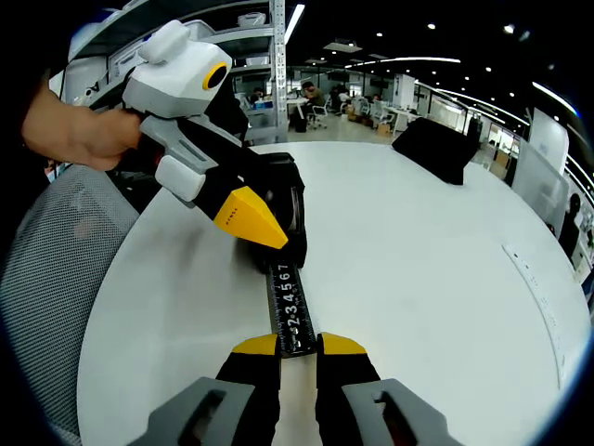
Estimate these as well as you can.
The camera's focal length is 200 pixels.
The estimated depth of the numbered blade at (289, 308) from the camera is 5.0 in.
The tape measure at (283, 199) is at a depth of 6.2 in.
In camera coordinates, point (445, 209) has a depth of 10.8 in.
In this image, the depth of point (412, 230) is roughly 9.1 in.
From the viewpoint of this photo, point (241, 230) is 5.3 in away.
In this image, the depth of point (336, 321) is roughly 5.8 in.
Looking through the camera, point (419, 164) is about 16.9 in away.
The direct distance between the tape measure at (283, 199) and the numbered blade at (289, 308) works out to 3.3 in.
